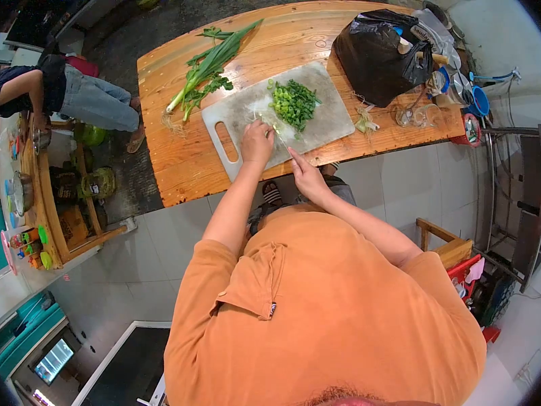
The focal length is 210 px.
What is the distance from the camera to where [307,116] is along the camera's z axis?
0.544 metres

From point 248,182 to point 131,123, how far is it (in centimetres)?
119.3

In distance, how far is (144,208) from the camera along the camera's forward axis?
1.524 m

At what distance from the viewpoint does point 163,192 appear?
626 millimetres

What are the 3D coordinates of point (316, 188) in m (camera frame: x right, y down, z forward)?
(0.104, -0.033, 0.462)

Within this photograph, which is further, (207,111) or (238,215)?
(207,111)

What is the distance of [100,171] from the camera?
128.5cm

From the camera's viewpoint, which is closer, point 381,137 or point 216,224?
point 216,224

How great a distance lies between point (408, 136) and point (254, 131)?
50.1cm

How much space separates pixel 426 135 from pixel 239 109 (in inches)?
25.01

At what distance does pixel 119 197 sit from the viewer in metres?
1.453

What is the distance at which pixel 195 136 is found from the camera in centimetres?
58.5

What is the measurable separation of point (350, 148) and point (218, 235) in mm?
443

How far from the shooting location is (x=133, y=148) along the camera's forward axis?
129.5 cm

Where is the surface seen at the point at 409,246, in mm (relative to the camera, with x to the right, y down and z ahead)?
(272, 84, 333)

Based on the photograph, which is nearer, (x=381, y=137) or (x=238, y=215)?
(x=238, y=215)

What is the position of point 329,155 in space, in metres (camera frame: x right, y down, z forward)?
(0.171, -0.138, 0.579)

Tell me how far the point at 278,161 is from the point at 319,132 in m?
0.144

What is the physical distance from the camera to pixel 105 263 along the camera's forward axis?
2.000 m

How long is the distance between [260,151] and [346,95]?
0.334 meters

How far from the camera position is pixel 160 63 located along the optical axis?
1.763ft
